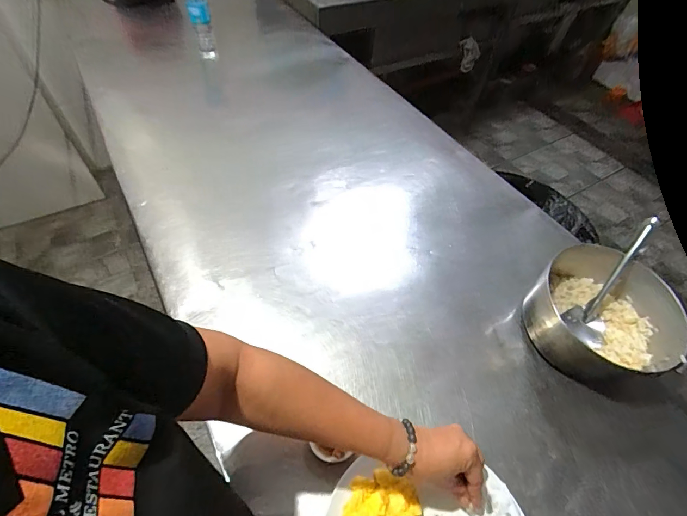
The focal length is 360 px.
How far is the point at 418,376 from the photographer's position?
590 mm

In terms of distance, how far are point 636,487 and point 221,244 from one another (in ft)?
2.462

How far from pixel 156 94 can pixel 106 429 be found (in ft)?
4.509

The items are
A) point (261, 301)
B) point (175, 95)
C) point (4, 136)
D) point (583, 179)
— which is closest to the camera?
point (261, 301)

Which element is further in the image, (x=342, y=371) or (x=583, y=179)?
(x=583, y=179)

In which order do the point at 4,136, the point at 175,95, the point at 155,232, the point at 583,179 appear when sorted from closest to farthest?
the point at 155,232 → the point at 175,95 → the point at 4,136 → the point at 583,179

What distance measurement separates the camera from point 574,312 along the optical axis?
63.8cm

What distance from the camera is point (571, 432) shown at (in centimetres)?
54.3

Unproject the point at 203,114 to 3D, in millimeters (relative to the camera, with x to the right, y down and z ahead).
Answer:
(-479, -491, 1239)

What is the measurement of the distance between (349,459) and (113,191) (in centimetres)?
177.8

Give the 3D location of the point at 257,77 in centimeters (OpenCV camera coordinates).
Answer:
(-26.1, -54.5, 108.6)

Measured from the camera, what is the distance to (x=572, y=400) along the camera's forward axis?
0.573 meters

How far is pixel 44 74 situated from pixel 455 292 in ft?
5.366

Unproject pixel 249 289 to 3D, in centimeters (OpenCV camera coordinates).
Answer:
(-16.7, 5.5, 64.7)

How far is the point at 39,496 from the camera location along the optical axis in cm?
14.7

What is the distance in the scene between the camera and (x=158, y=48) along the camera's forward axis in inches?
49.26

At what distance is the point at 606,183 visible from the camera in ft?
7.322

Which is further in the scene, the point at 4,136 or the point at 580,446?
the point at 4,136

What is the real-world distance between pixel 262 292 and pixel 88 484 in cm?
47.9

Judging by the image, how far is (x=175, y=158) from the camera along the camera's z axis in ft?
3.481

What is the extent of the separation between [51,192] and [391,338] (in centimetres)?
176.6

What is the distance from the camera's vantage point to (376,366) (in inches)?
23.32

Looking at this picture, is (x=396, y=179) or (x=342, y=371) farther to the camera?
(x=396, y=179)
